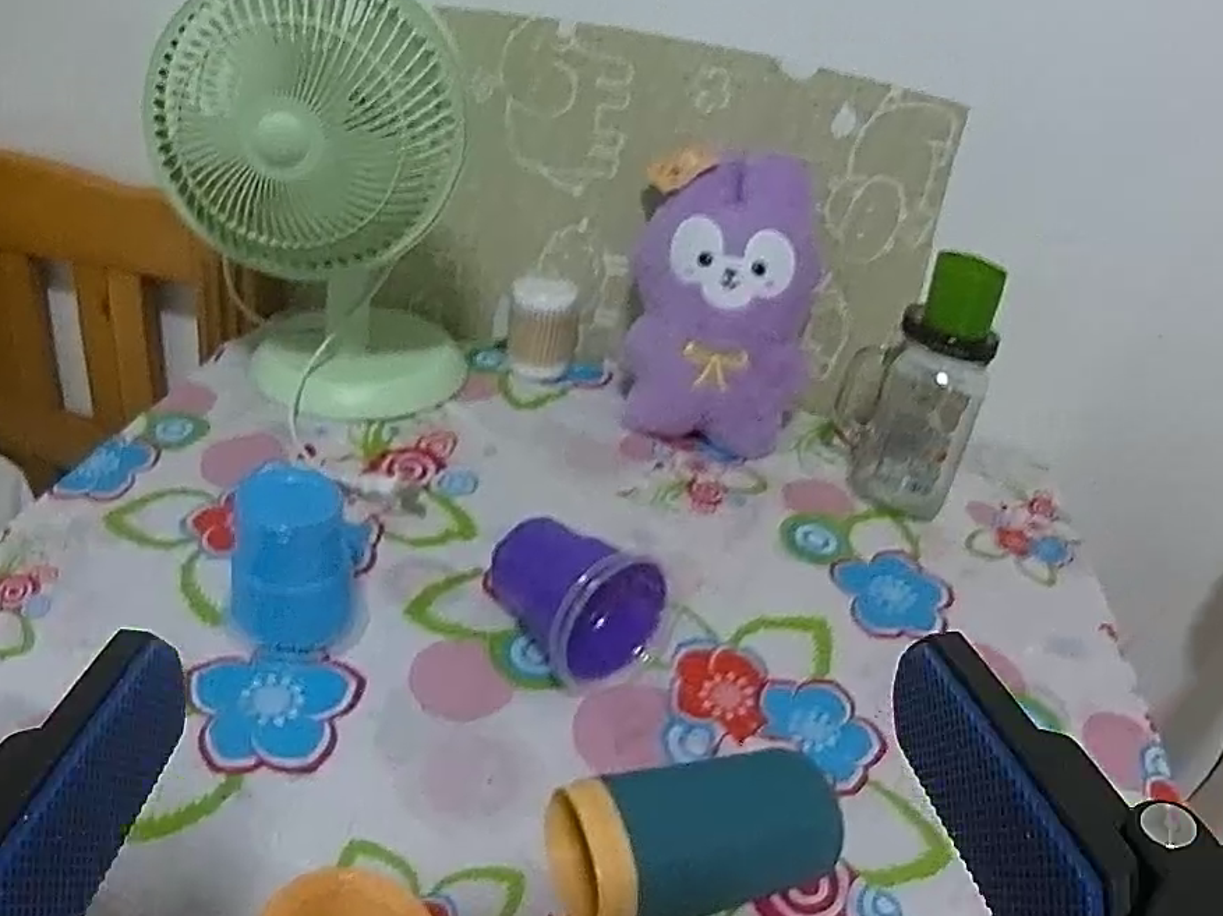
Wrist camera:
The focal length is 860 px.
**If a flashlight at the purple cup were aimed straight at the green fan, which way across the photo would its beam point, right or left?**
left

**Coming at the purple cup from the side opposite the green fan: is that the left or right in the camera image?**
right

